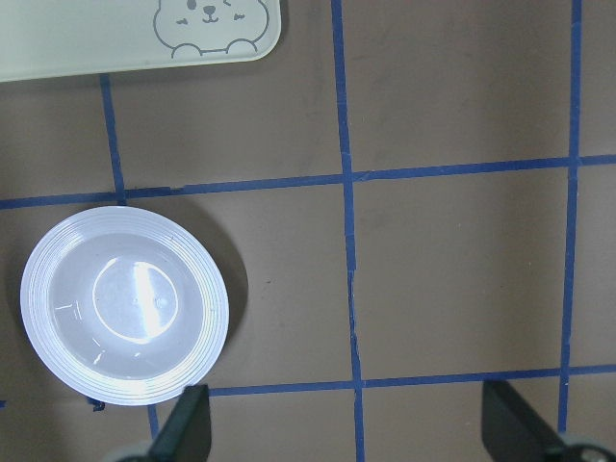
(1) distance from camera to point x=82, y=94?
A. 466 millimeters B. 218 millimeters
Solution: A.
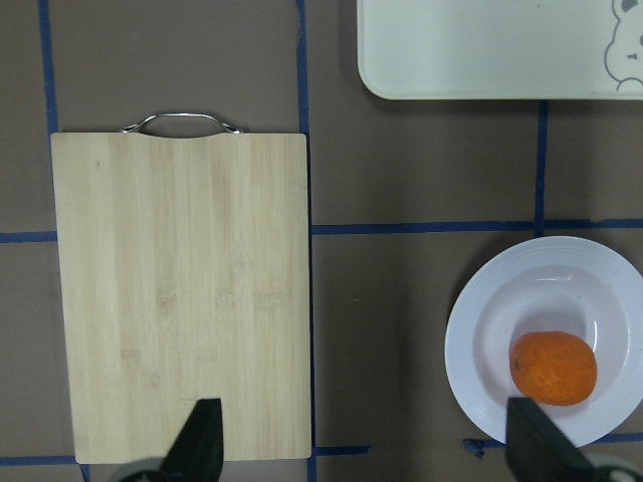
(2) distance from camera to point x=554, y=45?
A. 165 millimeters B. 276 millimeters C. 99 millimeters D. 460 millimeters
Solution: D.
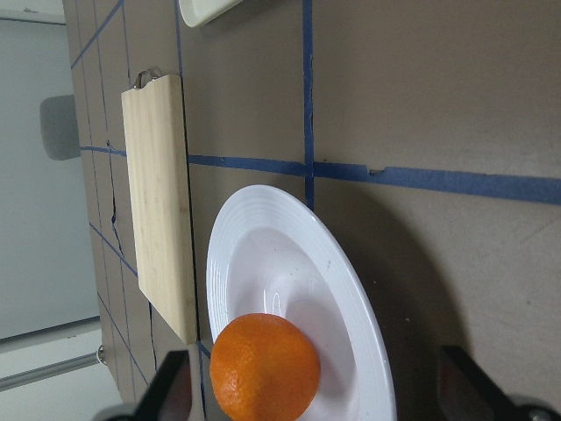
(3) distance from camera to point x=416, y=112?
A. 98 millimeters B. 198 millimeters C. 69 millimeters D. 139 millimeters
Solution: B.
